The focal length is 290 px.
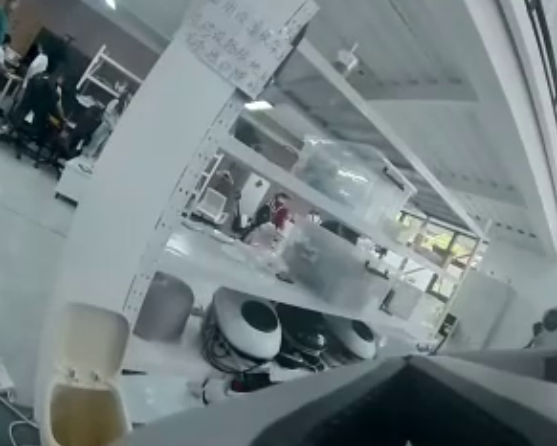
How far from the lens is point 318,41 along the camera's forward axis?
109.30 inches

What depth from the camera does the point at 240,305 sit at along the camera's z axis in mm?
1331

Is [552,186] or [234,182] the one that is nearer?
[552,186]

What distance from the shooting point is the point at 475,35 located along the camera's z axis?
1.17 m

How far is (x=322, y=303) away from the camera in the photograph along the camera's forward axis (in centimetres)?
133.0

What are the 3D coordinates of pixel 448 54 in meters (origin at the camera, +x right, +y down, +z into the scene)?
(1.209, -1.350, 1.765)

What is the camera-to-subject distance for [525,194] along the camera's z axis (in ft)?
7.47

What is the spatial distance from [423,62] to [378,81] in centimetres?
80.5

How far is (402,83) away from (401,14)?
35.98 inches

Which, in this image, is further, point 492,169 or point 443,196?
point 492,169

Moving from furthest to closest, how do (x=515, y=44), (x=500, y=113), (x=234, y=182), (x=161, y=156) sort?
(x=234, y=182)
(x=500, y=113)
(x=515, y=44)
(x=161, y=156)

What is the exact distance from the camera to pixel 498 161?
8.009ft

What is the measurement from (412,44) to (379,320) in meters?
2.15

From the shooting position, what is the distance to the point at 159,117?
801 mm

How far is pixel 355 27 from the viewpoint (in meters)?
2.23

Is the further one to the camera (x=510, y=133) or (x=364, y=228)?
(x=510, y=133)

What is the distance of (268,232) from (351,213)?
579mm

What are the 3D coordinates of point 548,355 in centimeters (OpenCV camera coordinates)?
(13.5, 7.5, 9.9)

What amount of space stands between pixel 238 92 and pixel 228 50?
0.504 ft

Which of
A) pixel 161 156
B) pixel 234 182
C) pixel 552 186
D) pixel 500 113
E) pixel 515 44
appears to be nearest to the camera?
pixel 161 156

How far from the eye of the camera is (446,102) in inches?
79.31

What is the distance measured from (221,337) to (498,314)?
4223 mm

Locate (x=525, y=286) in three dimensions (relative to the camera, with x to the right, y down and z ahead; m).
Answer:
(3.822, 1.091, 3.395)
